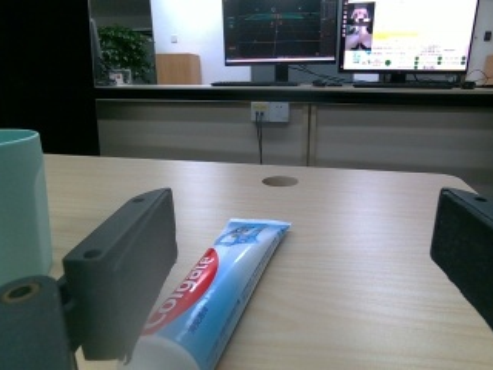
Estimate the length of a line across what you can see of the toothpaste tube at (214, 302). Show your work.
Physical span ≈ 3.6 cm
Opposite edges: (182, 282), (240, 318)
Span in pixels = √((240 - 182)² + (318 - 282)²) = 68 px
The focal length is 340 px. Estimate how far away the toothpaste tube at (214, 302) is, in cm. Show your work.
Distance from the camera = focal length · physical span / span in pixels = 340 · 3.6 / 68 = 18.0 cm
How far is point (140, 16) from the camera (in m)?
3.21
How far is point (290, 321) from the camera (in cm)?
19.8
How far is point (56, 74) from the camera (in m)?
1.31
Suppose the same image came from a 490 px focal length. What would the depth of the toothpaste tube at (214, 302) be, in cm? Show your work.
Distance from the camera = focal length · physical span / span in pixels = 490 · 3.6 / 68 = 25.9 cm
